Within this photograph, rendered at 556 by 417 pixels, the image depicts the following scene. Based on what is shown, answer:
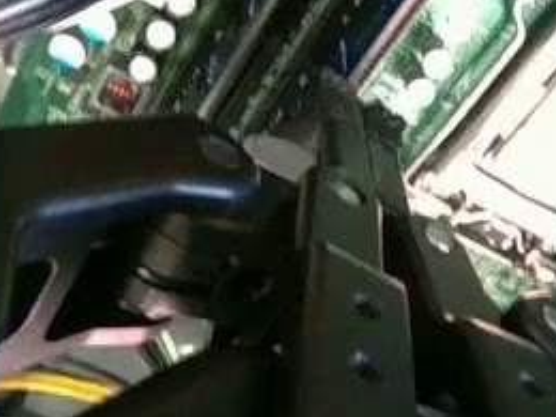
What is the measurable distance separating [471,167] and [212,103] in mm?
64

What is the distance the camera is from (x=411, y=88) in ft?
0.627

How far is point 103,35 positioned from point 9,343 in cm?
9.7

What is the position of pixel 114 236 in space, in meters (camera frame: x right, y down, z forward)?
(-0.021, 0.004, 0.108)

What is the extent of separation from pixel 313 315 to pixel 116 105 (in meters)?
0.114

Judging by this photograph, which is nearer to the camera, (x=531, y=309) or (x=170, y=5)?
(x=531, y=309)

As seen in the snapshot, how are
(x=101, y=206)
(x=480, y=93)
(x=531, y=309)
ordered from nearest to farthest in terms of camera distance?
(x=101, y=206), (x=531, y=309), (x=480, y=93)

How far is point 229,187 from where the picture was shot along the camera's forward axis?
111mm

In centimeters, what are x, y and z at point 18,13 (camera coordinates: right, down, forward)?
(-3.8, -2.8, 12.3)

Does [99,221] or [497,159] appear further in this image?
[497,159]

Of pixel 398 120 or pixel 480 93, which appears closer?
pixel 398 120

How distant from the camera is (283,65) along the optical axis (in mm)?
184

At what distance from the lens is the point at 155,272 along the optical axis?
11.0 cm

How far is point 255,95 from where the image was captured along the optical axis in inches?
7.41

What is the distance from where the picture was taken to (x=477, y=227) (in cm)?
21.1

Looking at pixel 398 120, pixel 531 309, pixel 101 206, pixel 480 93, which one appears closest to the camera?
pixel 101 206

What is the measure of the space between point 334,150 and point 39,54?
0.085 metres

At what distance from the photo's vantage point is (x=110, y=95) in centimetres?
18.7

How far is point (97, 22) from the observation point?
0.175m

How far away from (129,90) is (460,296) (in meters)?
0.098

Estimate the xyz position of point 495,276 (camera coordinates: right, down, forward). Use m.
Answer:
(0.057, 0.018, 0.223)

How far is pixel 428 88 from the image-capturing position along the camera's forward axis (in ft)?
0.626

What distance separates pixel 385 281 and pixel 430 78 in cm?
9.9
